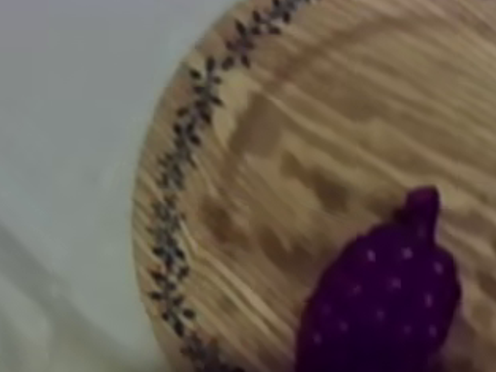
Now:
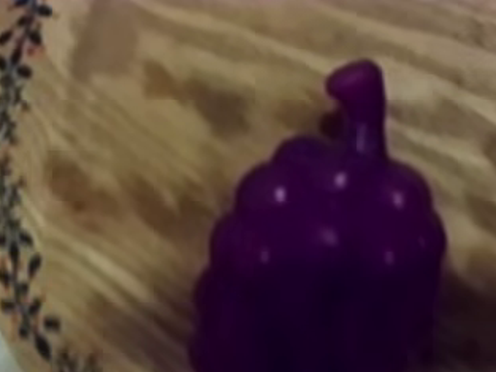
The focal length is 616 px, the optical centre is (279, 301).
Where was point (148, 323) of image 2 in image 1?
[259, 323]
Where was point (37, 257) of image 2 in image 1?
[186, 267]
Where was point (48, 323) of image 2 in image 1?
[186, 313]
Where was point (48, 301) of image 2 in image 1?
[189, 298]
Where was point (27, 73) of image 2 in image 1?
[197, 142]
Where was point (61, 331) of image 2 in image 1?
[195, 319]
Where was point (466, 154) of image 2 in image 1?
[481, 245]
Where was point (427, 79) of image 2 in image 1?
[464, 196]
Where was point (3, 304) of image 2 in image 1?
[153, 295]
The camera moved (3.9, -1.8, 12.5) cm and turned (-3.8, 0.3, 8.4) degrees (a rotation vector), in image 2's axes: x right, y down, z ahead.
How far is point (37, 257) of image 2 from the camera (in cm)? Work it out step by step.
Match in image 1: (186, 267)
Lens distortion: too large to triangulate
Depth by eye: about 24.4 cm
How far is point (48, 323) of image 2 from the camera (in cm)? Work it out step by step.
Match in image 1: (186, 313)
Lens distortion: too large to triangulate
Depth by eye: about 24.7 cm
